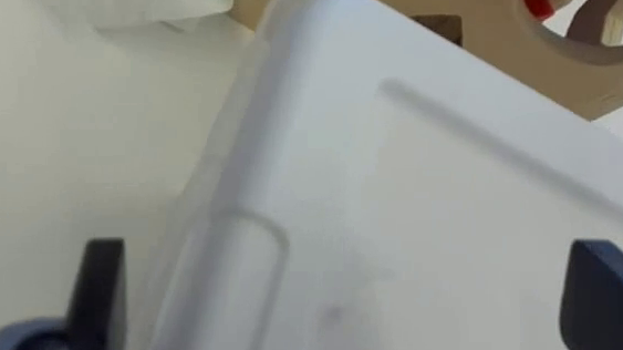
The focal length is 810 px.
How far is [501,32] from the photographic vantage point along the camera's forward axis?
298 millimetres

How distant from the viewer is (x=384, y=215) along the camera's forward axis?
0.194 metres

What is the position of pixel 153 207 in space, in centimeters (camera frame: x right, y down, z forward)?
(-5.9, 1.2, 29.8)

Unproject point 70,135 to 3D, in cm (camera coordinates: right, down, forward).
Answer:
(-8.9, -1.5, 29.0)

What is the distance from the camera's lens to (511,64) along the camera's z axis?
30.8cm

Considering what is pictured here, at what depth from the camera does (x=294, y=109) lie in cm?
18.4

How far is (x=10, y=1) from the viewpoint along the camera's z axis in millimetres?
294

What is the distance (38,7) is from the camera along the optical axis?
30.0 centimetres

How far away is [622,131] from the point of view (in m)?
0.446

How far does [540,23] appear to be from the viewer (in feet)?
0.984

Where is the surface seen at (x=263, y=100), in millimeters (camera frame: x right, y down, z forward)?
(-11, -17, 187)

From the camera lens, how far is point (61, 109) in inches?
11.47
